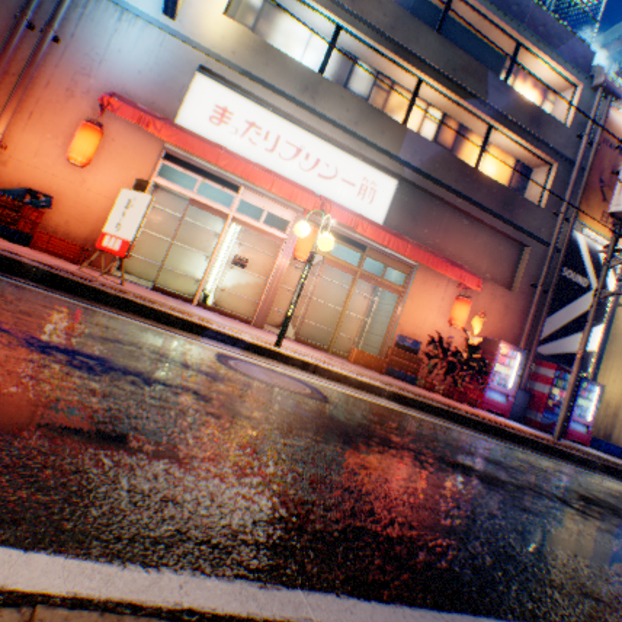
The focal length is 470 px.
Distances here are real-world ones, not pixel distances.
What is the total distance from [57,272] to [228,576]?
586 centimetres

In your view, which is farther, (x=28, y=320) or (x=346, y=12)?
(x=346, y=12)

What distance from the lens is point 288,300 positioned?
14.0 metres

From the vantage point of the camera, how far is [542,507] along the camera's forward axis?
393cm

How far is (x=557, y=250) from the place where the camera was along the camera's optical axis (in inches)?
595

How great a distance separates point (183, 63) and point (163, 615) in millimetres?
11757

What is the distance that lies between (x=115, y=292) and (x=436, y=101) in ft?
38.3

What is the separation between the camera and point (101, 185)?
10.2 meters

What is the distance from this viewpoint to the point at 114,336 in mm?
4373

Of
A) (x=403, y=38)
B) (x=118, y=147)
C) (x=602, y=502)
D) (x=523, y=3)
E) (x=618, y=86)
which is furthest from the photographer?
(x=618, y=86)

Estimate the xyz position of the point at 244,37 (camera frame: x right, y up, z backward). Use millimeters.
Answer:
(-1624, 6796, -10915)

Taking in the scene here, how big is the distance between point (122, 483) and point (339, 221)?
1007 cm

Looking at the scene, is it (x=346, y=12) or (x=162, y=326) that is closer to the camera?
(x=162, y=326)

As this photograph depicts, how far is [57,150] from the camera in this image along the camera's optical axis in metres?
9.87

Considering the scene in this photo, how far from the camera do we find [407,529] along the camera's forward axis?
7.36 ft

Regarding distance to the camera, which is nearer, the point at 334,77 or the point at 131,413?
the point at 131,413

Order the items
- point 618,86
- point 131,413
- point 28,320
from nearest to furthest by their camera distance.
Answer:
point 131,413
point 28,320
point 618,86

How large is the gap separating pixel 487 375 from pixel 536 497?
971 centimetres

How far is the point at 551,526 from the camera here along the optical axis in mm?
3378

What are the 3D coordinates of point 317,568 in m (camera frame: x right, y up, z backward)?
(0.03, -0.81, -1.58)

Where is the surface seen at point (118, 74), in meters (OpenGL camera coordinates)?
(-4.30, 5.33, -10.09)

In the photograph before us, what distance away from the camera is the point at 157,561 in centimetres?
131

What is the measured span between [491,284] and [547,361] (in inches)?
137
